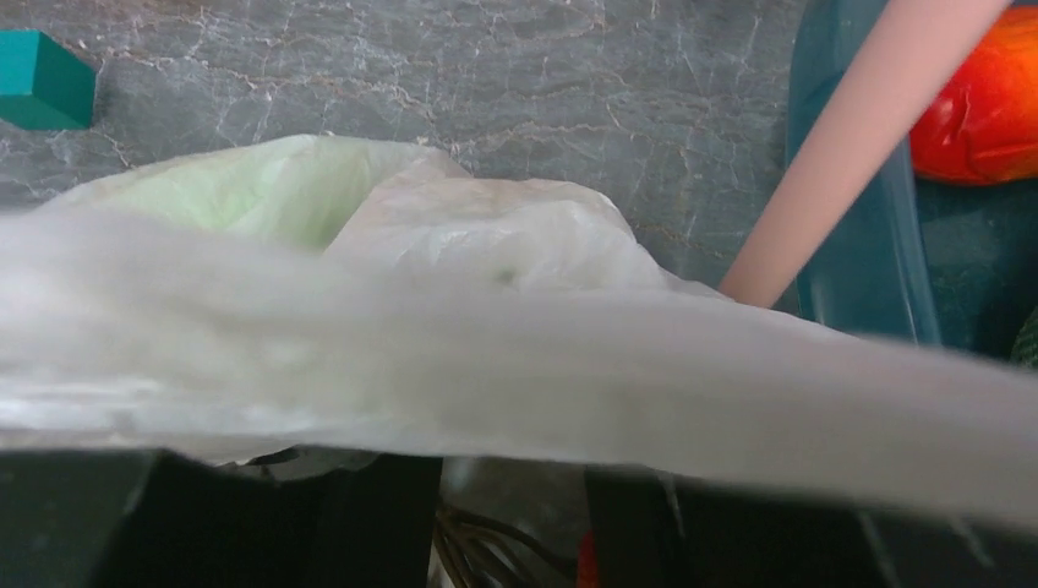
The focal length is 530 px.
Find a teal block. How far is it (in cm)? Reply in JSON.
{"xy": [44, 76], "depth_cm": 18.5}
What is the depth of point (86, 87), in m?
0.20
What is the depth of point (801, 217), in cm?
10.5
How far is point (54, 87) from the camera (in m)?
0.19
